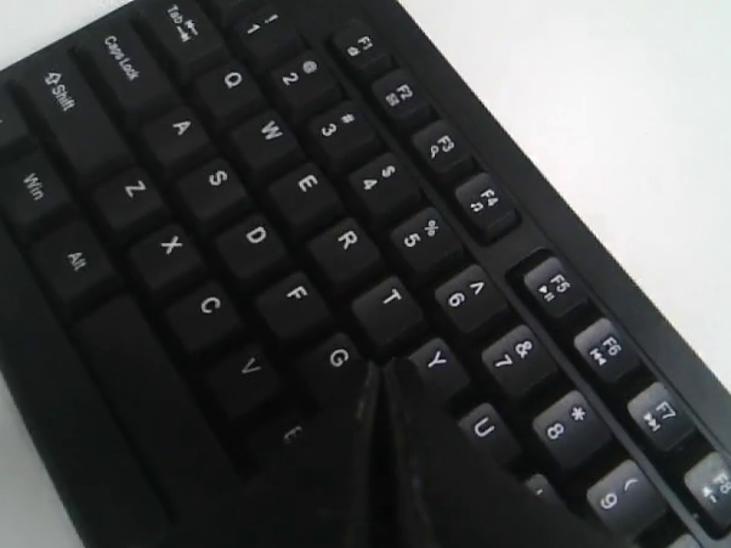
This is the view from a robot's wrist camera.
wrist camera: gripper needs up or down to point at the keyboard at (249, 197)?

Up

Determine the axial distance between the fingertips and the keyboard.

52 mm

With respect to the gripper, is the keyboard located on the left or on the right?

Left

